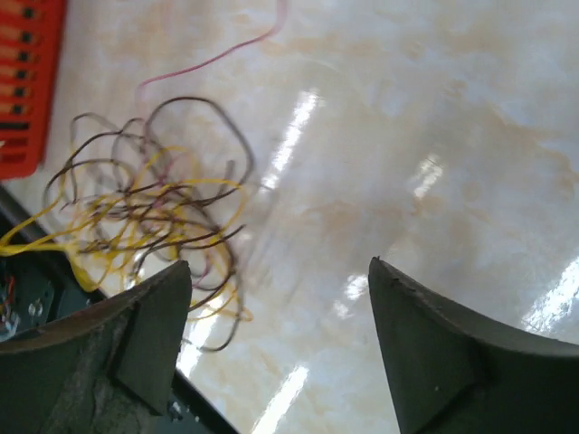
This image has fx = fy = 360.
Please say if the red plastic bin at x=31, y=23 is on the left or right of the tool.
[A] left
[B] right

[A] left

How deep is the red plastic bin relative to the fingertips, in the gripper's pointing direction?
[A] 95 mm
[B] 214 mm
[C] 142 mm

[B] 214 mm

